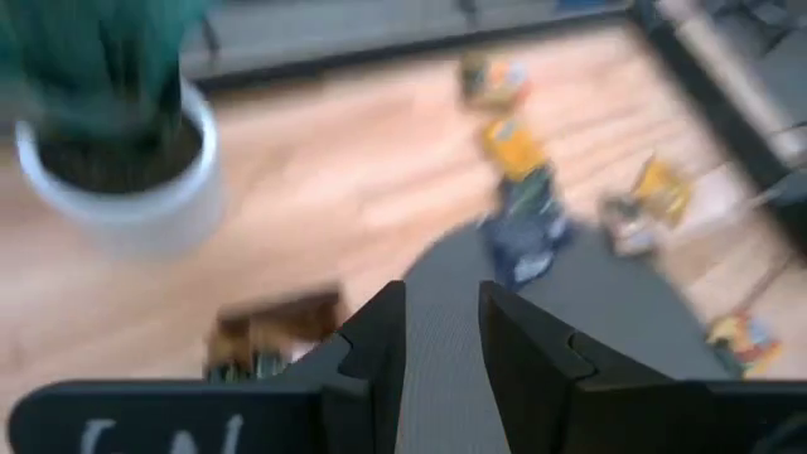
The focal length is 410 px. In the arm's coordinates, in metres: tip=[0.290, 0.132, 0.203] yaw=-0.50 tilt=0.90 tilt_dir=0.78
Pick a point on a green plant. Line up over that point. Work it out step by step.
Green plant: pixel (88, 49)
Where the gripper would land: (319, 393)
Error right in the picture ~ -0.125 m
Error up in the picture ~ 0.099 m
Picture right, in the arm's axes = (cos(yaw), sin(yaw)) = (cos(-0.50), sin(-0.50)) = (0.878, -0.479)
Picture up, in the arm's axes = (-sin(yaw), cos(yaw)) = (0.479, 0.878)
Move = error right * picture right + error up * picture up = -0.125 * (0.878, -0.479) + 0.099 * (0.479, 0.878) = (-0.062, 0.147) m
New position = tip + move = (0.290, 0.132) + (-0.062, 0.147) = (0.228, 0.279) m
Distance to move = sqrt((-0.062)**2 + 0.147**2) = 0.160 m
Lined up already (within 0.02 m)? 0.160 >= 0.02, so no
